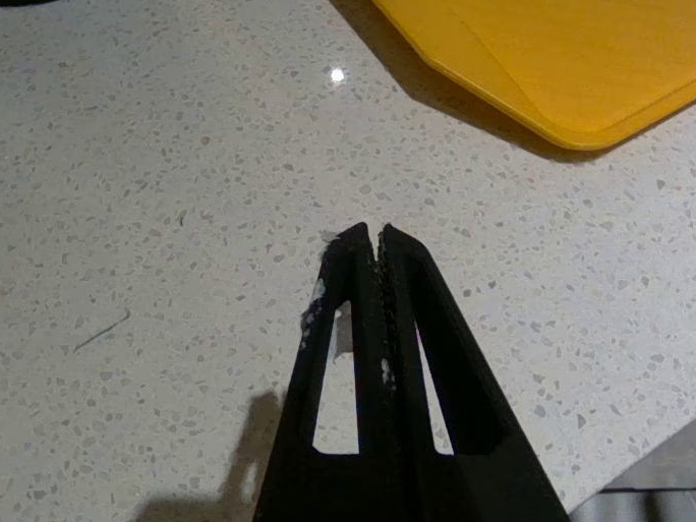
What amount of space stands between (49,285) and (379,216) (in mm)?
144

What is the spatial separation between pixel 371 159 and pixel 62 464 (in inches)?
7.17

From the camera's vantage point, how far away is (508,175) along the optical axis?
1.011 ft

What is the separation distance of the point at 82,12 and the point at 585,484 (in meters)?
0.324

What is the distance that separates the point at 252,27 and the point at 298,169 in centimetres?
9.1

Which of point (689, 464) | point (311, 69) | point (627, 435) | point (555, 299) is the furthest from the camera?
point (689, 464)

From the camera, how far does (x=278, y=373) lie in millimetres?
263

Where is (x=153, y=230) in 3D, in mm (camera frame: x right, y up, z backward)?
(-86, 13, -291)

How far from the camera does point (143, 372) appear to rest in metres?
0.261

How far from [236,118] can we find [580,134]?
0.514 ft

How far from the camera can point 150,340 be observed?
26.7cm

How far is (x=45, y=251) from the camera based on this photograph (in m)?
0.284

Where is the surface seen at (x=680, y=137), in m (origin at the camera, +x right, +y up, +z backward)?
(0.153, 0.057, -0.320)

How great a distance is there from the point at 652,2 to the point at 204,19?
0.230 meters

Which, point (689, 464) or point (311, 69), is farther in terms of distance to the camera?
point (689, 464)

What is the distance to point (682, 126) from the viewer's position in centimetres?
32.3

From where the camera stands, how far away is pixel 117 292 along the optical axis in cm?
27.6

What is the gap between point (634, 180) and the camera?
309 mm

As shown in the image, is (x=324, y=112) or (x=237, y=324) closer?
(x=237, y=324)

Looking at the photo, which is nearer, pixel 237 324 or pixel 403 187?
pixel 237 324

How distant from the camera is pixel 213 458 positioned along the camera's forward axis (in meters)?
0.247

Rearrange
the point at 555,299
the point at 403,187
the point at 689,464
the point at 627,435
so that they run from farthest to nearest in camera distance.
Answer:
the point at 689,464 > the point at 403,187 > the point at 555,299 > the point at 627,435

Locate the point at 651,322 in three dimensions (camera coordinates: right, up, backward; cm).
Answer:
(12.2, -2.5, -27.7)
